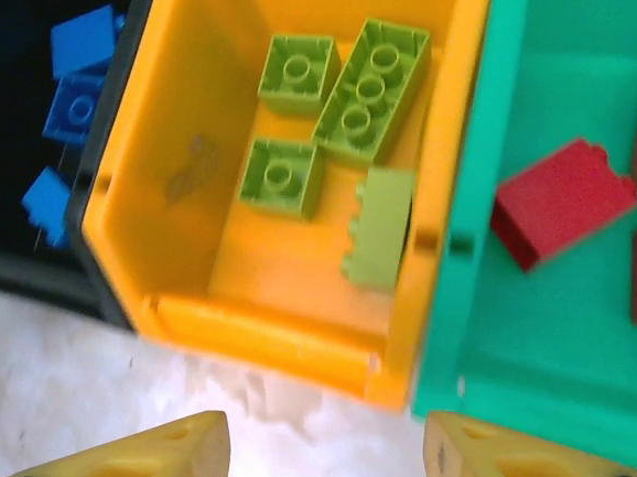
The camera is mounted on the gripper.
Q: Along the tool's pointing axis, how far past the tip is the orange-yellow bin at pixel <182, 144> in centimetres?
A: 11.5cm.
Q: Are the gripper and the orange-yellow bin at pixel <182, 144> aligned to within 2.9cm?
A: No.
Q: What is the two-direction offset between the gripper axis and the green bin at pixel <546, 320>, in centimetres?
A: 9.2cm to the right and 2.5cm down.
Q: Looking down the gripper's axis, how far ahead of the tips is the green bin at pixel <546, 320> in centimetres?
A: 8.3cm.
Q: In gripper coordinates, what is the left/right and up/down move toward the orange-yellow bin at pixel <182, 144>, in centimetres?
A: 5.9cm to the left and 4.1cm up.
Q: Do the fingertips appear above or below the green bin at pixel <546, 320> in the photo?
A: Below.
